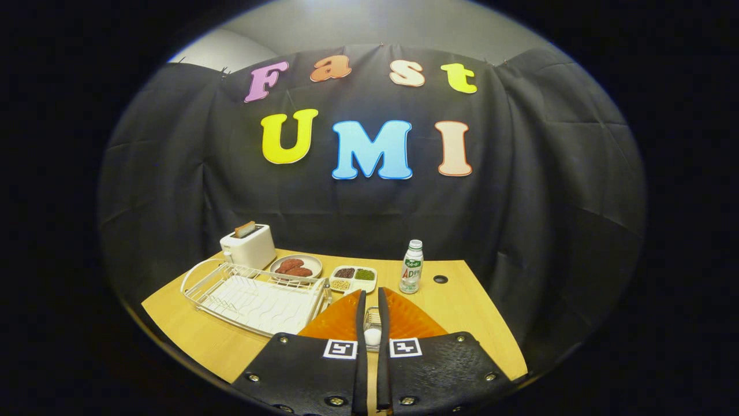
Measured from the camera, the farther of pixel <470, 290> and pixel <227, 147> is pixel <227, 147>.
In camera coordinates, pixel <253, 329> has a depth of thirty centimetres.
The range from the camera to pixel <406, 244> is eighty-seven centimetres.
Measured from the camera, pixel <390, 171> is seventy-nine centimetres away.
